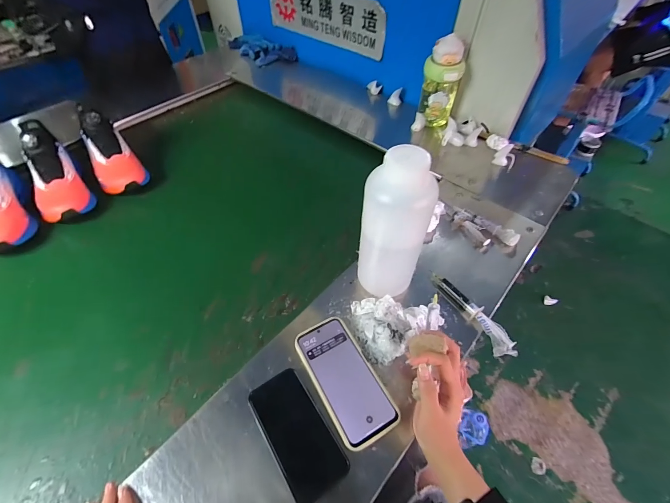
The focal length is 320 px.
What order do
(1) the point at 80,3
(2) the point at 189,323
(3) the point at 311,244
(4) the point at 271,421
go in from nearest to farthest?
(4) the point at 271,421
(2) the point at 189,323
(3) the point at 311,244
(1) the point at 80,3

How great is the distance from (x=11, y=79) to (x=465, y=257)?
1.637m

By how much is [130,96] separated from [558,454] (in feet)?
6.173

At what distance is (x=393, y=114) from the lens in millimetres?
972

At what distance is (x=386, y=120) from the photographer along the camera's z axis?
3.299 feet

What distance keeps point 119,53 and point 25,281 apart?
0.836 meters

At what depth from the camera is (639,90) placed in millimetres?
1535

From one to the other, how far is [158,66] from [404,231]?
1186mm

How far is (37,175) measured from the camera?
674 millimetres

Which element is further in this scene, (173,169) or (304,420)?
(173,169)

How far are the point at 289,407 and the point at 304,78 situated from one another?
112.1 cm

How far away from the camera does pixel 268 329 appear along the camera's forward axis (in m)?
0.535

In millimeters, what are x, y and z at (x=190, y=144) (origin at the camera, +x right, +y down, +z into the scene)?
(-396, -293, 873)

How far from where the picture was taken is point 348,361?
1.517 feet

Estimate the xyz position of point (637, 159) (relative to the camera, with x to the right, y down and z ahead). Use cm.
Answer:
(177.0, -53.9, 186.3)

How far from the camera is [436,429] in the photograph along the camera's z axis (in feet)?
1.181

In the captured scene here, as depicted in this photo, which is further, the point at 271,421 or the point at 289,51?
the point at 289,51

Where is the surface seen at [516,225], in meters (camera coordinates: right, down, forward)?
(0.355, -0.051, 0.623)

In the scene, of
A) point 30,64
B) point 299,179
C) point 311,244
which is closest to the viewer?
point 311,244

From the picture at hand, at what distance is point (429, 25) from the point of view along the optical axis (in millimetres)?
794

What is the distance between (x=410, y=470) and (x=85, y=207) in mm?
822

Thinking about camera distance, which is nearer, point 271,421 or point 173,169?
point 271,421

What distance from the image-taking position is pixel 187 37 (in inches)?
69.46
